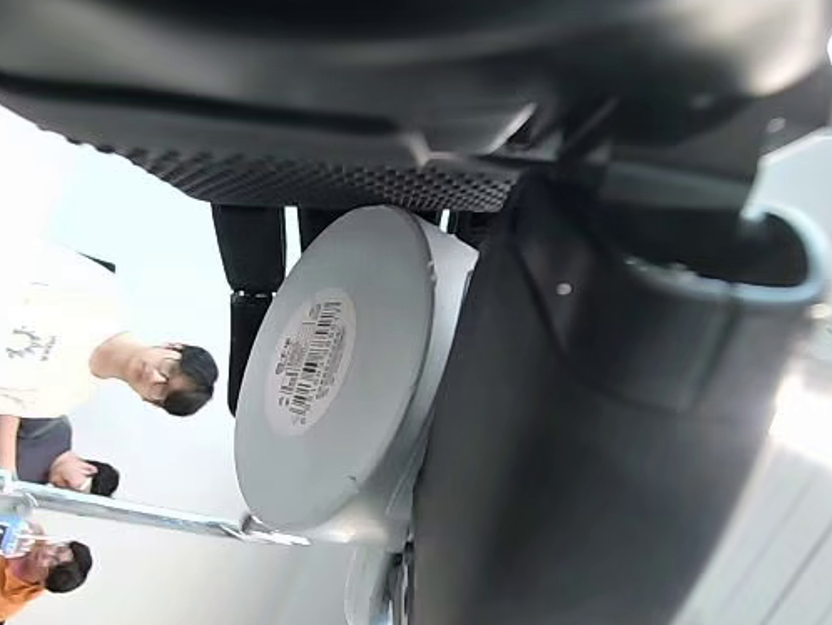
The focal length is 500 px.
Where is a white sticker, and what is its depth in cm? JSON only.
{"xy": [313, 353], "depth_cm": 8.9}
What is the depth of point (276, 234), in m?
0.127
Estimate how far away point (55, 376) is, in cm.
132.2
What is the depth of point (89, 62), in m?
0.045
